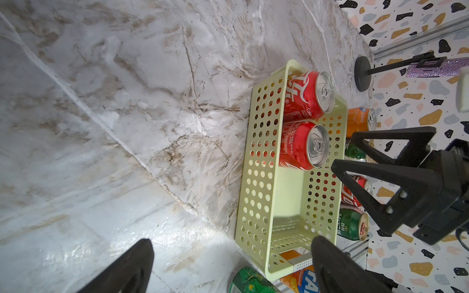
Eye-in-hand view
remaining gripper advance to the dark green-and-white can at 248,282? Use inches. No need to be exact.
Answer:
4 inches.
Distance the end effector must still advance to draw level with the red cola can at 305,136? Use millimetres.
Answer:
136 millimetres.
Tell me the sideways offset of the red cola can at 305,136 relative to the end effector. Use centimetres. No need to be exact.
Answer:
Right by 10 centimetres.
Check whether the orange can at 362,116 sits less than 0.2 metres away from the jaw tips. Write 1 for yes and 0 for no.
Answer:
0
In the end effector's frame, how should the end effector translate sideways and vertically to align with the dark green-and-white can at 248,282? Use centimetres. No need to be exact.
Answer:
Right by 3 centimetres, down by 21 centimetres.
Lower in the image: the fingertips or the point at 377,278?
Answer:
The point at 377,278.
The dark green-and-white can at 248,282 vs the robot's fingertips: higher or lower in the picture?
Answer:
Lower.
